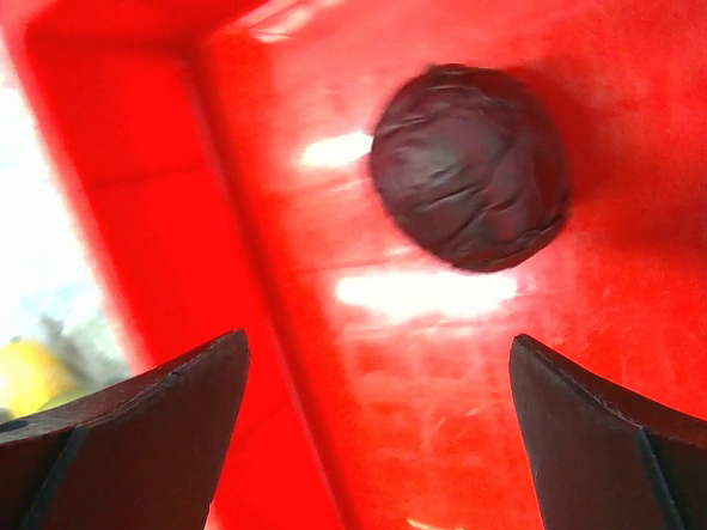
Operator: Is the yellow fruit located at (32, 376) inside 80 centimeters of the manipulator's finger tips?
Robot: yep
